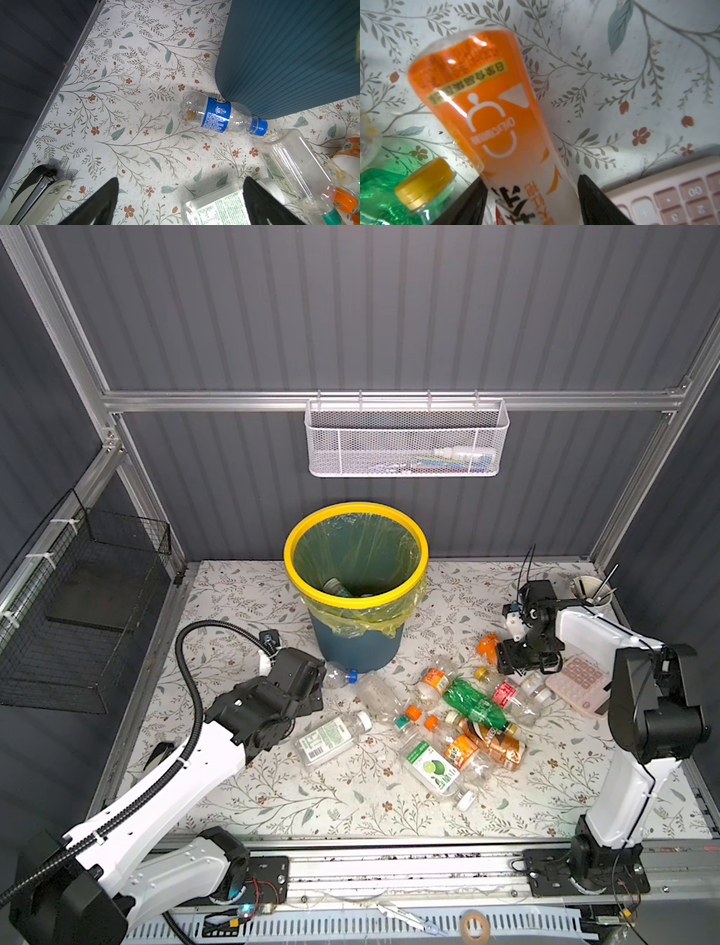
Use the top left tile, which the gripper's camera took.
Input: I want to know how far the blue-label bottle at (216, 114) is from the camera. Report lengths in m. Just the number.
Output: 0.214
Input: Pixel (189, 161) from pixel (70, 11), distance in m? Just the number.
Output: 0.519
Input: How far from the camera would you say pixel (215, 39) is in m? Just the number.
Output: 0.336
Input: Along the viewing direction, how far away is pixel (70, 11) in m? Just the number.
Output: 0.373
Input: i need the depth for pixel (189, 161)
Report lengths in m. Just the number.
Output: 0.250
